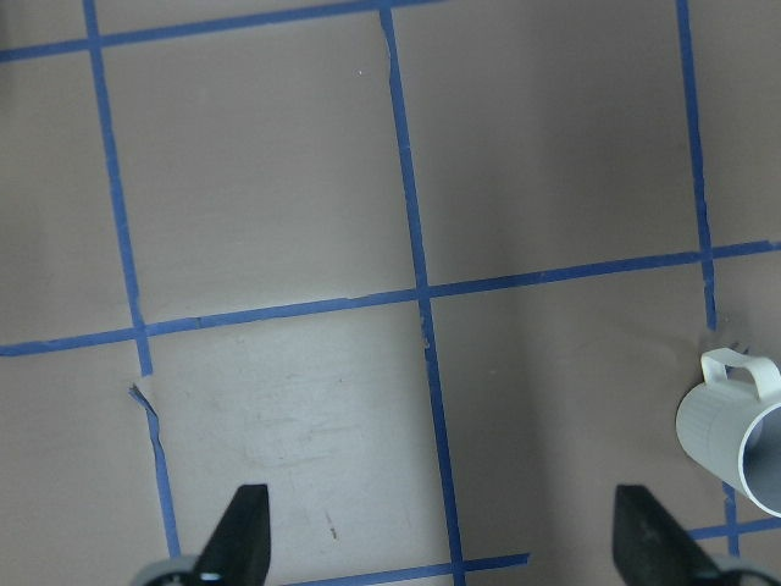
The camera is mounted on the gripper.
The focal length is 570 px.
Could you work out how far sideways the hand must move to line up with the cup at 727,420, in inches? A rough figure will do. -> My estimate is 9 in to the right.
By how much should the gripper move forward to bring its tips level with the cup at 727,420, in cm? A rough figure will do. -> Roughly 25 cm.
